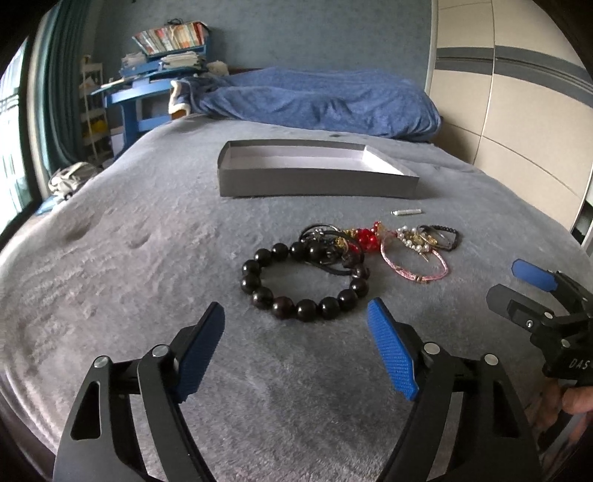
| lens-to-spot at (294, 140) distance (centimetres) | 41.4 |
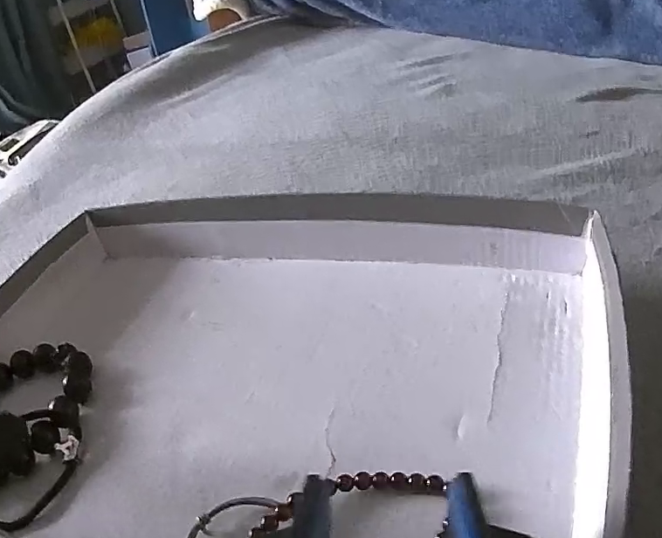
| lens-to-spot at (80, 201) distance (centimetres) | 43.5 |
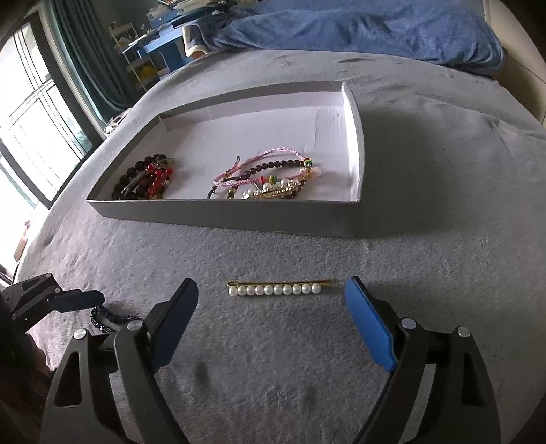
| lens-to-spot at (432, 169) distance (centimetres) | 15.3 |
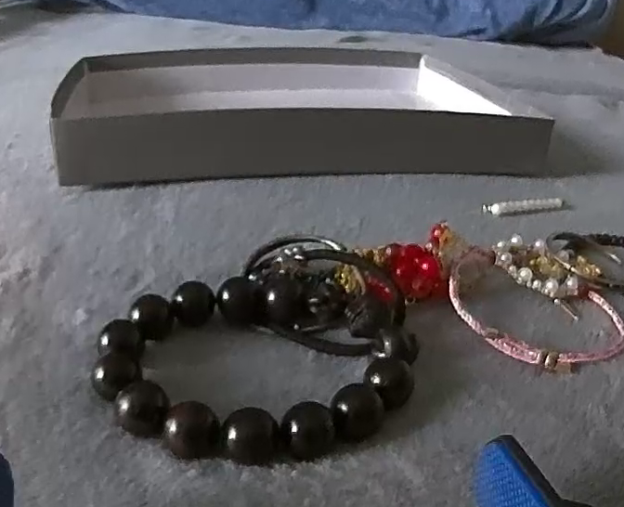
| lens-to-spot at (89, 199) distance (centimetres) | 26.3 |
